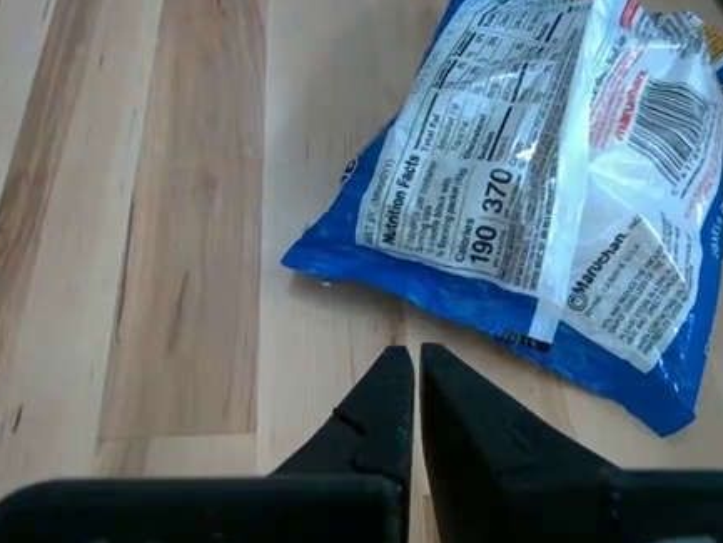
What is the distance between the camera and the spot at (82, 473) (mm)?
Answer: Looks like 144 millimetres.
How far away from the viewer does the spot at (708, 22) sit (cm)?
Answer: 22.7 centimetres, roughly.
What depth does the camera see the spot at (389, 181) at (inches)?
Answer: The camera is 6.1 inches from the spot at (389, 181).
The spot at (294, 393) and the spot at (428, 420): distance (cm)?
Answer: 7.2 centimetres or so.
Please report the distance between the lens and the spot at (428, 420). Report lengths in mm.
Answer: The depth is 90 millimetres.
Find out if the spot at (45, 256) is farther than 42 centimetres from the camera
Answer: no
